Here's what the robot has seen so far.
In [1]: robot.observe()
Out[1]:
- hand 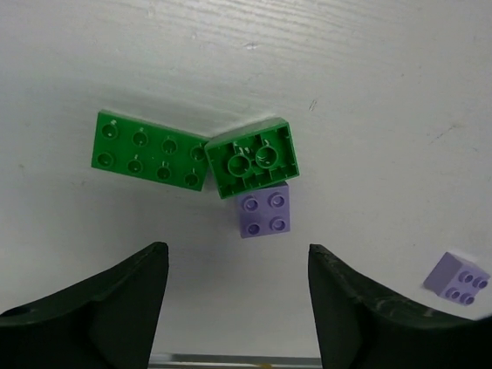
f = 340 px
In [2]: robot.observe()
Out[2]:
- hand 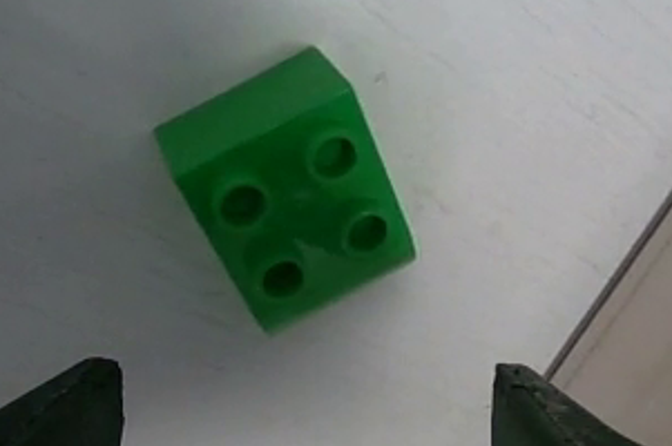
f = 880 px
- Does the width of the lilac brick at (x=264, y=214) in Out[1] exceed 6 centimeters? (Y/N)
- N.
